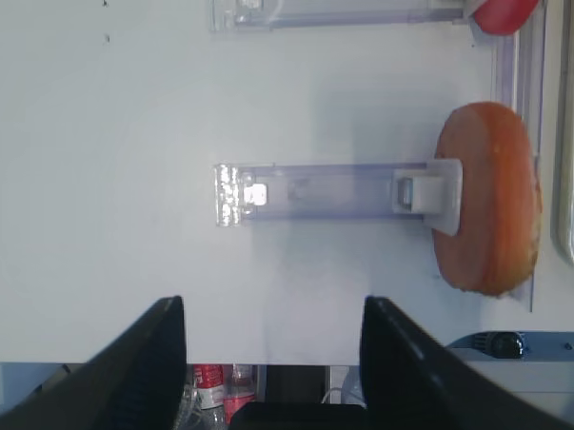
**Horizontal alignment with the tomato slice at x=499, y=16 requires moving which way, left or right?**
right

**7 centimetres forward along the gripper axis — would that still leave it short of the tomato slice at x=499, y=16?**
yes

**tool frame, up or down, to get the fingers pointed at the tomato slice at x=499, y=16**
up

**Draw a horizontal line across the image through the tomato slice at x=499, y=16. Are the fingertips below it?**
yes

